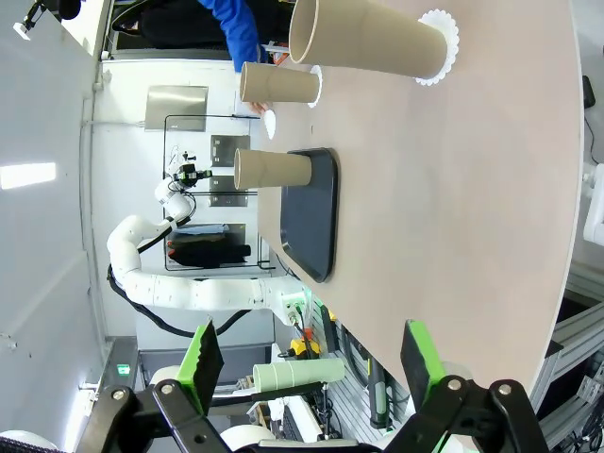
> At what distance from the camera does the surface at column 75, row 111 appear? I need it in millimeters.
3063 millimeters
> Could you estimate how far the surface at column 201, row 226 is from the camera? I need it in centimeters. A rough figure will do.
438 centimeters
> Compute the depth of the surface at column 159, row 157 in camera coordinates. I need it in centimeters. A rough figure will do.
407 centimeters
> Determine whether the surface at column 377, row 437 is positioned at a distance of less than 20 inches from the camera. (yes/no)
No
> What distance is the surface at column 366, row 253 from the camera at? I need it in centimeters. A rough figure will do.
51 centimeters
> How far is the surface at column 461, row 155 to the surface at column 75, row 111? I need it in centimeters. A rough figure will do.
408 centimeters
